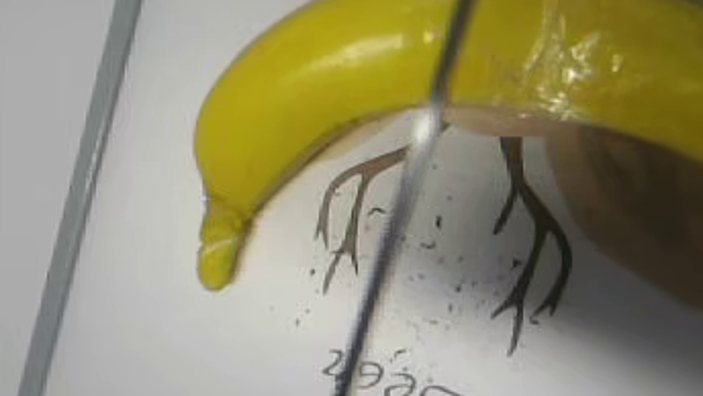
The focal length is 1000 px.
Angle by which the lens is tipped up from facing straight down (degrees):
12
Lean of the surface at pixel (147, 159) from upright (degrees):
89
